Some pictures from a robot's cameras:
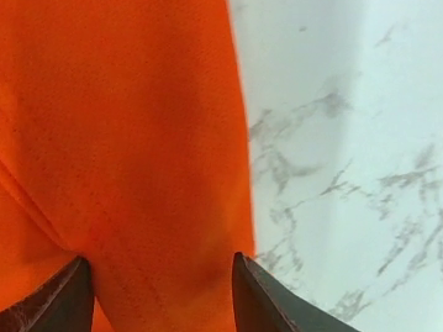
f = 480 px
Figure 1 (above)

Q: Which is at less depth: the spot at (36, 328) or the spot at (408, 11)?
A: Should be the spot at (36, 328).
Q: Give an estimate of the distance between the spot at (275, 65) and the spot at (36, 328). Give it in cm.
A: It's about 10.9 cm.
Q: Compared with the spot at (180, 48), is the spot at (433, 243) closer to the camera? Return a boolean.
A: False
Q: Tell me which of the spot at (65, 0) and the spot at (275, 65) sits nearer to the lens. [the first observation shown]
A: The spot at (65, 0), it seems.
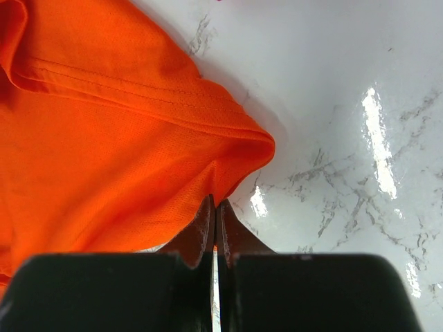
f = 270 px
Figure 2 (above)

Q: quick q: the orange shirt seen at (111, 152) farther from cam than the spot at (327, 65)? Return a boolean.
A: True
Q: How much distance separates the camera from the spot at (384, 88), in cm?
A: The depth is 12.0 cm.
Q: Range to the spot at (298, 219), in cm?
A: Depth: 16.0 cm.
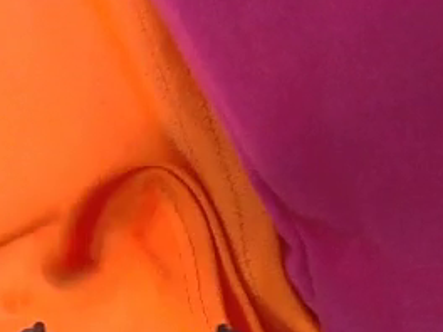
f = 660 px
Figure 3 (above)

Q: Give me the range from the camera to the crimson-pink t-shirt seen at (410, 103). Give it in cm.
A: Roughly 12.6 cm from the viewpoint.
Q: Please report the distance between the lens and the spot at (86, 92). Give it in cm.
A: Around 19.4 cm.
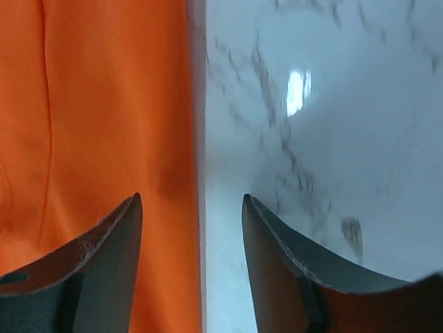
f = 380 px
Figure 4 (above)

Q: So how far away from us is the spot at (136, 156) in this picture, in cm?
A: I'd say 16.5 cm.
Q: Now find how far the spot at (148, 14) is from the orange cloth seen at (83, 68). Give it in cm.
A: Somewhere around 4.6 cm.
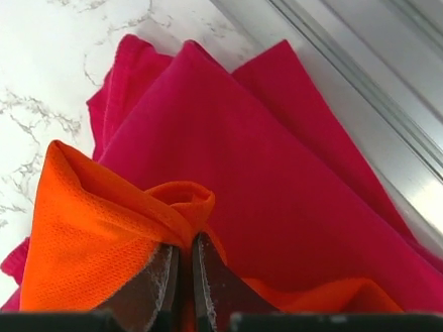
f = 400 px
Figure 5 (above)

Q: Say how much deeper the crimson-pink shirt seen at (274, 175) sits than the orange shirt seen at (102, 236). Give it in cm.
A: 5.9 cm, approximately.
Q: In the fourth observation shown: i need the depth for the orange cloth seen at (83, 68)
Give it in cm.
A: 16.7 cm, roughly.
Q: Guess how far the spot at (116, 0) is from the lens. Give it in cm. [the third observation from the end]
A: Somewhere near 17.5 cm.
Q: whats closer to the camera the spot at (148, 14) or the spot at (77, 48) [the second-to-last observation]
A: The nearer one is the spot at (148, 14).
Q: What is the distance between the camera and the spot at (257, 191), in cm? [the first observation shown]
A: 16.8 cm, roughly.
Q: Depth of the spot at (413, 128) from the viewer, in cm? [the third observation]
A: Looks like 12.8 cm.
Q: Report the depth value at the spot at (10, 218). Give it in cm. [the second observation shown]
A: The camera is 24.4 cm from the spot at (10, 218).
